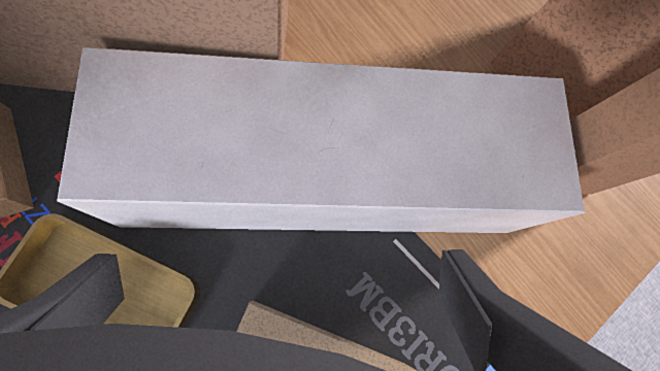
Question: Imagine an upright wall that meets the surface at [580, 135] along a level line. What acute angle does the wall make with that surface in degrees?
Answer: around 0 degrees

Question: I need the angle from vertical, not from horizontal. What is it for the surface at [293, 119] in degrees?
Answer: around 90 degrees

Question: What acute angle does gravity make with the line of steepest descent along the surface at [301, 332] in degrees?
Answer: around 89 degrees

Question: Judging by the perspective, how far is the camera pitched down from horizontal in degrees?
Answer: around 74 degrees

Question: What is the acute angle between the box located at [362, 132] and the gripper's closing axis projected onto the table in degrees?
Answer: around 1 degree

